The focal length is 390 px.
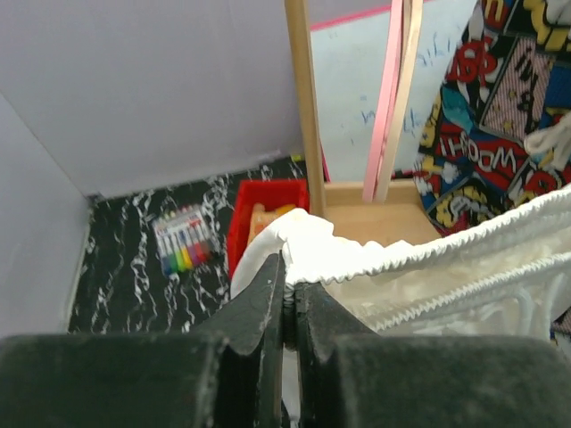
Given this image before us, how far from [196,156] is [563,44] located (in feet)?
2.13

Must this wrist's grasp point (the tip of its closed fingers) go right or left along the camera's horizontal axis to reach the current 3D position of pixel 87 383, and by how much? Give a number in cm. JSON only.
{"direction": "left", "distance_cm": 1.8}

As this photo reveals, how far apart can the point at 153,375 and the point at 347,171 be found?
2.370 feet

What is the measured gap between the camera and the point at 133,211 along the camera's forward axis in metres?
0.80

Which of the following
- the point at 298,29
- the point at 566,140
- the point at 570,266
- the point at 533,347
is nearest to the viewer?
the point at 533,347

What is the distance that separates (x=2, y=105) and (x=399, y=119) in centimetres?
71.1

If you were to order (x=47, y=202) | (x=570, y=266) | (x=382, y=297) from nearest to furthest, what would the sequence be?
(x=382, y=297)
(x=570, y=266)
(x=47, y=202)

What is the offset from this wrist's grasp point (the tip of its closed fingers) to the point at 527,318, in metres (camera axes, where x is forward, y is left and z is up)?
(0.049, -0.126, -0.036)

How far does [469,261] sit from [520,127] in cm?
41.1

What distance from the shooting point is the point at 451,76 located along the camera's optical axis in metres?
0.58

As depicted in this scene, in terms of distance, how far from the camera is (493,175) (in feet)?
1.92

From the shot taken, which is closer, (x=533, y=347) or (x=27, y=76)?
(x=533, y=347)

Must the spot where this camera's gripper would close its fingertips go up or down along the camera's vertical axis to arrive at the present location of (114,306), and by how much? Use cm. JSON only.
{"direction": "down", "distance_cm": 13.9}

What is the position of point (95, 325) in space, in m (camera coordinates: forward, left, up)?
(0.645, 0.317, -0.185)

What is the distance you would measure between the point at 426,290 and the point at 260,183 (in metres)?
0.55

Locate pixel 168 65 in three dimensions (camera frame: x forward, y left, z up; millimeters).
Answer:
(682, 205, 261)

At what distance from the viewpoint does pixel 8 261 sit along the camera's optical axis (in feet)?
1.98

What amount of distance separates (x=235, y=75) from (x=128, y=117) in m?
0.22

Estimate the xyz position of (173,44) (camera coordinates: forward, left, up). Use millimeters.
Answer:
(658, 189, 289)

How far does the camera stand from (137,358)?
1.28 inches

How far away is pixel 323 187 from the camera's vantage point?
525mm

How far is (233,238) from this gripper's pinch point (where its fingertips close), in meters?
0.49

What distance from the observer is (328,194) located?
714mm

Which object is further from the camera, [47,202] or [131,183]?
[131,183]

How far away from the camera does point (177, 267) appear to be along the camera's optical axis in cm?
68.8

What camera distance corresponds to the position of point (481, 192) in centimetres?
63.6

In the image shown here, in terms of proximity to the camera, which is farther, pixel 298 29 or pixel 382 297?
pixel 298 29
